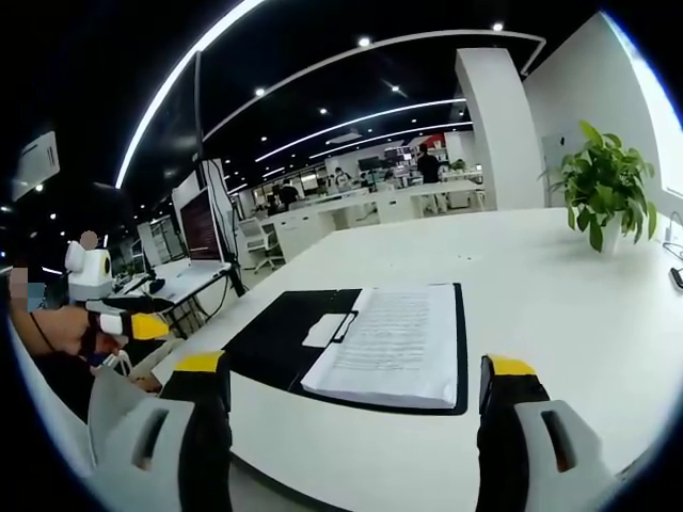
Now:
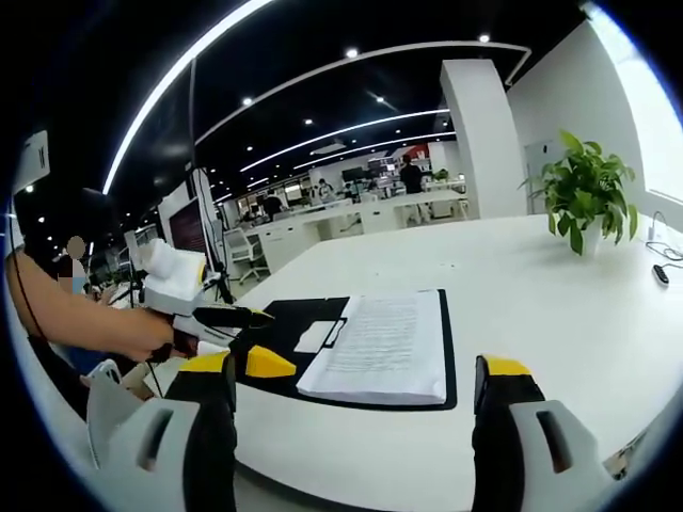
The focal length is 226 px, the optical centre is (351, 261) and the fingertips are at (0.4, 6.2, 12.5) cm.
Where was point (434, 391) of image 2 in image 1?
[444, 395]
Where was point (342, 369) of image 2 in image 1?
[349, 366]
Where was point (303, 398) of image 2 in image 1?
[309, 395]
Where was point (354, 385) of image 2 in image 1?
[362, 384]
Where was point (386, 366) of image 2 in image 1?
[396, 365]
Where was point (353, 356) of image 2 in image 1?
[362, 353]
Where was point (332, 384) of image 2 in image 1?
[339, 382]
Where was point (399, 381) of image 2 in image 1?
[408, 382]
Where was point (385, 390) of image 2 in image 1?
[393, 392]
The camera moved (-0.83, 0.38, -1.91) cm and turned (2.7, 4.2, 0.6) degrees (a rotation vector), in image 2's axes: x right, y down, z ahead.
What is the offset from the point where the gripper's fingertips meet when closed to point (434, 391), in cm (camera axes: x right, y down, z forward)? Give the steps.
Match in image 1: (444, 395)
Lens distortion: too large to triangulate
Estimated depth ≈ 23.5 cm
Right of the camera ≈ 10.5 cm
Down from the camera ≈ 16.3 cm
From the fingertips = (right, down, depth) - fingertips = (10.5, 16.3, 23.5) - (0.4, 6.2, 12.5) = (10.1, 10.1, 11.0) cm
Between the fingers? no
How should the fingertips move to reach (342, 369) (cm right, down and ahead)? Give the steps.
Match in image 1: (349, 366)
Lens distortion: too large to triangulate
Estimated depth ≈ 32.0 cm
Right of the camera ≈ -1.4 cm
Down from the camera ≈ 16.7 cm
From the fingertips = (right, down, depth) - fingertips = (-1.4, 16.7, 32.0) - (0.4, 6.2, 12.5) = (-1.8, 10.5, 19.5) cm
Between the fingers? no
